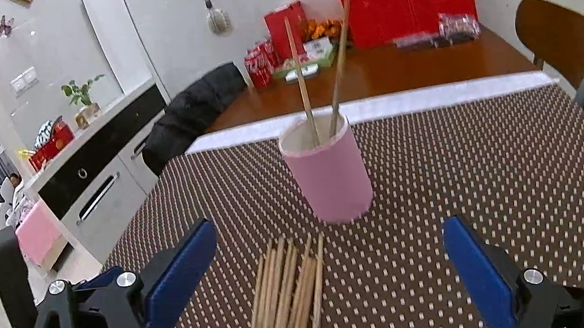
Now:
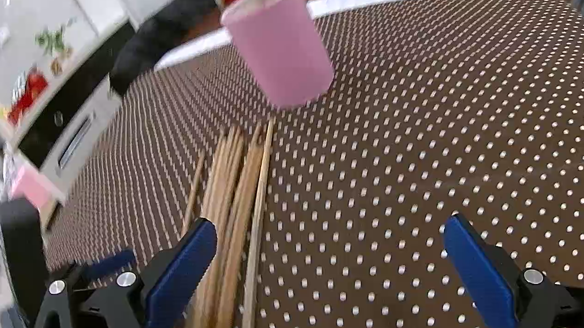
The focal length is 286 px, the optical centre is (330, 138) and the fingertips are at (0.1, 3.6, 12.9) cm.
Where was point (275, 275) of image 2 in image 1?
out of view
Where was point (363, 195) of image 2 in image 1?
[402, 304]
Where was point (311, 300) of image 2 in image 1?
out of view
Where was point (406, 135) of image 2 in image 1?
[436, 256]
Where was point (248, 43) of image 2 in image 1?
[305, 173]
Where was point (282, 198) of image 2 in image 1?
[336, 304]
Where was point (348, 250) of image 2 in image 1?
out of view
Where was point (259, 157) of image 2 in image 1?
[313, 267]
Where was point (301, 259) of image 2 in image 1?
out of view
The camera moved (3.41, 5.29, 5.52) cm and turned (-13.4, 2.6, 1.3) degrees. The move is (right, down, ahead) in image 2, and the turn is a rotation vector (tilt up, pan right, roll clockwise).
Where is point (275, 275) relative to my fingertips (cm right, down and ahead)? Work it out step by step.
In image 1: out of view, so can't triangulate
Depth by eye ≈ 17.4 cm
Right of the camera ≈ -3.7 cm
Down from the camera ≈ 9.2 cm
Offset = (right, down, depth) − fingertips = (-3.7, 9.2, 17.4) − (0.1, 3.6, 12.9) = (-3.8, 5.6, 4.5) cm
Between the fingers? no
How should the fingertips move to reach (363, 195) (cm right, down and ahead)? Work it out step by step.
In image 1: (402, 304)
Lens distortion: too large to triangulate
Depth by eye ≈ 19.5 cm
Right of the camera = (x − centre x) × depth / focal length = (363 − 330) × 19.5 / 286 = 2.2 cm
Down from the camera = (y − centre y) × depth / focal length = (195 − 138) × 19.5 / 286 = 3.9 cm
Offset = (right, down, depth) − fingertips = (2.2, 3.9, 19.5) − (0.1, 3.6, 12.9) = (2.1, 0.3, 6.6) cm
Between the fingers? no
